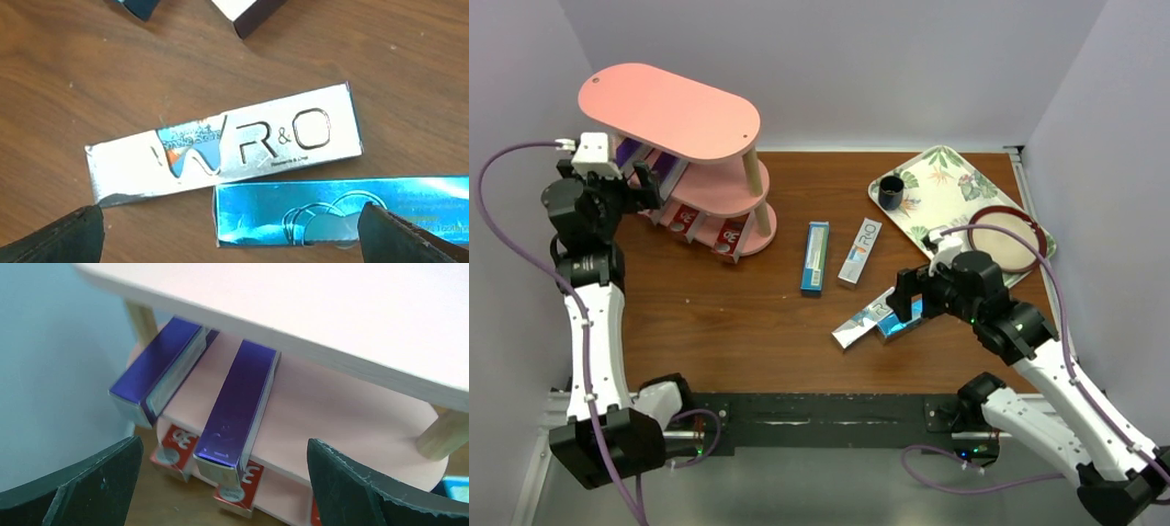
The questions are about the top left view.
Determine the left-right offset of the blue carton at 442,206 from the fingertips.
For the fingers to line up with the blue carton at 442,206, the hand should shift 12.0 cm to the right.

distance left right from fingers to the silver carton at 225,152?
Taken left-right from the claw, the silver carton at 225,152 is located 0.4 cm to the left.

What forward distance along the gripper's axis separates the fingertips from the silver carton at 225,152?
Ignoring sideways offset, the silver carton at 225,152 is ahead of the fingertips along the approach axis by 11.0 cm.

Depth reading at the blue carton at 442,206?
The depth of the blue carton at 442,206 is 25.5 cm.

